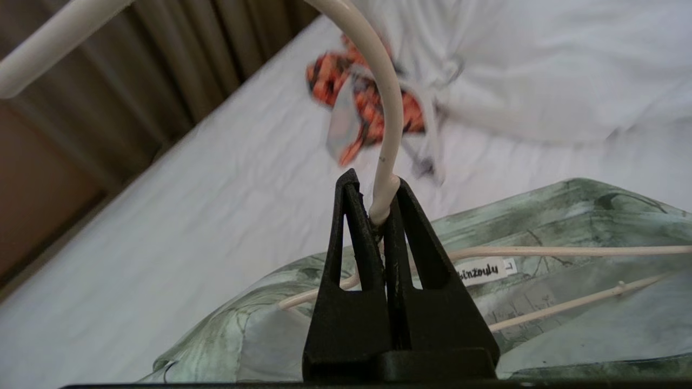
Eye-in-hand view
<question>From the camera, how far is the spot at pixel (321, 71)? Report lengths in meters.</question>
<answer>Maybe 0.975 meters.</answer>
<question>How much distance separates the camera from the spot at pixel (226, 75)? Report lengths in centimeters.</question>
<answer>Close to 163.3 centimeters.</answer>
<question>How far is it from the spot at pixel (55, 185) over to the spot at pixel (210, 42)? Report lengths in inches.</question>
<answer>Approximately 34.4 inches.</answer>
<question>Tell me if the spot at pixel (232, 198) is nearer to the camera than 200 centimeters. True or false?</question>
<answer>true</answer>
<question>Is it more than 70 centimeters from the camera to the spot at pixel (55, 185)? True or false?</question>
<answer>true</answer>
